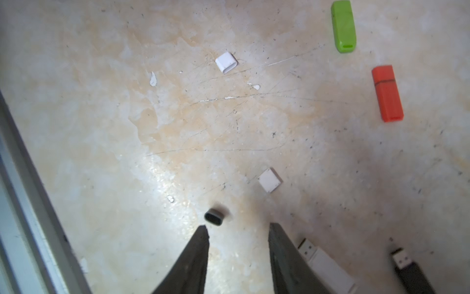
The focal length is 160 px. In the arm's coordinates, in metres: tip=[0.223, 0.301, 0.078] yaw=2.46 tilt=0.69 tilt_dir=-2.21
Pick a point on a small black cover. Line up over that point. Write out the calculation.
Small black cover: pixel (214, 217)
Where the gripper would land: (239, 216)
Gap right in the picture: about -0.023 m
Gap up in the picture: about 0.000 m
Picture right, in the arm's axes = (cos(yaw), sin(yaw)) = (cos(2.46), sin(2.46)) = (-0.777, 0.630)
Picture up, in the arm's axes = (-sin(yaw), cos(yaw)) = (-0.630, -0.777)
Move = gap right * picture right + gap up * picture up = -0.023 * (-0.777, 0.630) + 0.000 * (-0.630, -0.777) = (0.018, -0.014) m
Goal = tip + move = (0.223, 0.301) + (0.018, -0.014) = (0.241, 0.287) m
Length of the move = sqrt(0.018^2 + (-0.014)^2) = 0.023 m
Lined up before the move (within 0.02 m)? 0.023 >= 0.02, so no
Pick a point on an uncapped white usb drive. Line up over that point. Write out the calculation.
Uncapped white usb drive: pixel (328, 265)
Where the gripper would land: (239, 216)
Gap right in the picture: about 0.079 m
Gap up in the picture: about -0.037 m
Picture right, in the arm's axes = (cos(yaw), sin(yaw)) = (cos(2.46), sin(2.46)) = (-0.777, 0.630)
Picture up, in the arm's axes = (-sin(yaw), cos(yaw)) = (-0.630, -0.777)
Move = gap right * picture right + gap up * picture up = 0.079 * (-0.777, 0.630) + (-0.037) * (-0.630, -0.777) = (-0.038, 0.079) m
Goal = tip + move = (0.223, 0.301) + (-0.038, 0.079) = (0.185, 0.380) m
Length of the move = sqrt((-0.038)^2 + 0.079^2) = 0.088 m
Lined up before the move (within 0.02 m)? 0.088 >= 0.02, so no
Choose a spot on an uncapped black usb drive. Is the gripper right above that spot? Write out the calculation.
Uncapped black usb drive: pixel (413, 276)
Where the gripper would land: (239, 216)
Gap right in the picture: about 0.149 m
Gap up in the picture: about -0.043 m
Picture right, in the arm's axes = (cos(yaw), sin(yaw)) = (cos(2.46), sin(2.46)) = (-0.777, 0.630)
Picture up, in the arm's axes = (-sin(yaw), cos(yaw)) = (-0.630, -0.777)
Move = gap right * picture right + gap up * picture up = 0.149 * (-0.777, 0.630) + (-0.043) * (-0.630, -0.777) = (-0.089, 0.127) m
Goal = tip + move = (0.223, 0.301) + (-0.089, 0.127) = (0.134, 0.428) m
Length of the move = sqrt((-0.089)^2 + 0.127^2) = 0.155 m
Lined up (within 0.02 m)? 0.155 >= 0.02, so no
